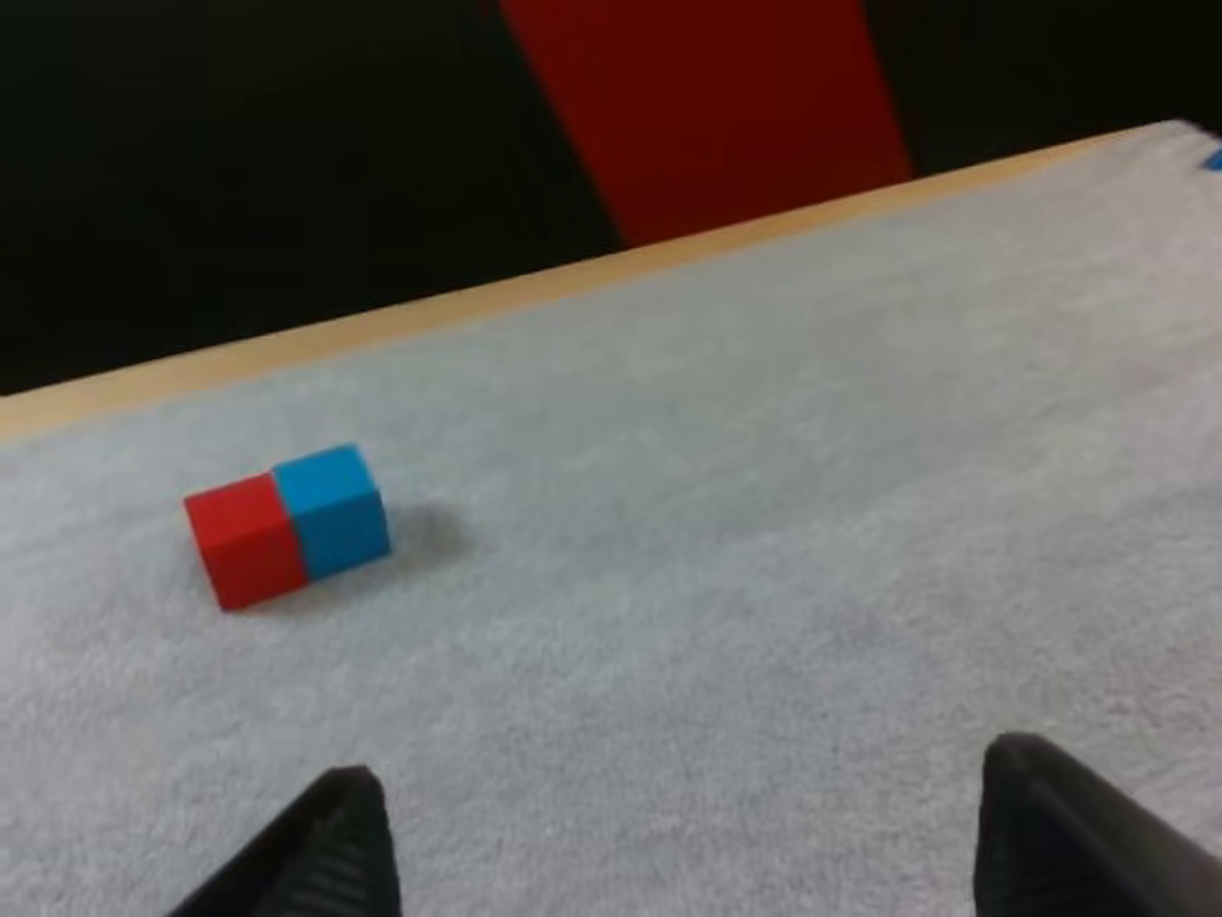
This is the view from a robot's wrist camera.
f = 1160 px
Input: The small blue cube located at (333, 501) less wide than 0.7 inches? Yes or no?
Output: no
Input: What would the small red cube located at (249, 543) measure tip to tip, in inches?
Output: 2.0
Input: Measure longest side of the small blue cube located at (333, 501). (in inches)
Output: 2.0
